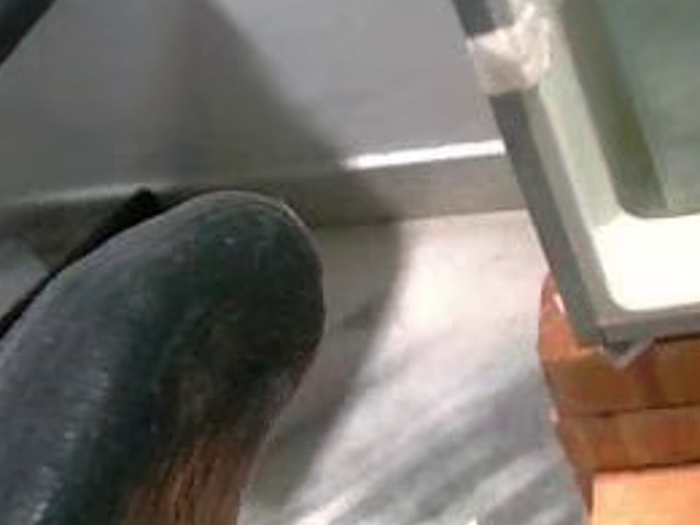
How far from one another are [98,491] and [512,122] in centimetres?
57.0

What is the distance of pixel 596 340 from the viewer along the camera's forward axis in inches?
28.81

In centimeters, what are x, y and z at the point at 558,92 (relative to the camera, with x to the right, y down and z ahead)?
(12.2, -10.0, 63.2)

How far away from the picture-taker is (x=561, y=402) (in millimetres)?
800

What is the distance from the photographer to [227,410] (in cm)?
8.6

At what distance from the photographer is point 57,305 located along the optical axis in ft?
0.255

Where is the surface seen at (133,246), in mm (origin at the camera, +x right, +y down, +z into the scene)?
(-16, -1, 86)

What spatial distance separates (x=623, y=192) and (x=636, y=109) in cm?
7.0

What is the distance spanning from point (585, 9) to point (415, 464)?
50.4 centimetres

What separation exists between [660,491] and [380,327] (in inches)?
16.88

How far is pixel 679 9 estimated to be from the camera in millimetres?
639

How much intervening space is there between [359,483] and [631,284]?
0.403m

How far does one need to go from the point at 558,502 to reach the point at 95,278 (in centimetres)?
88.6

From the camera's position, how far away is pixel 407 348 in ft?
3.718

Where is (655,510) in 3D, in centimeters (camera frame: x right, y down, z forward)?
(22.6, 18.5, 80.1)

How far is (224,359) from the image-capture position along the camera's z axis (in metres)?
0.085

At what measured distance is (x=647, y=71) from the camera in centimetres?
67.5

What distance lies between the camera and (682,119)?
697 mm
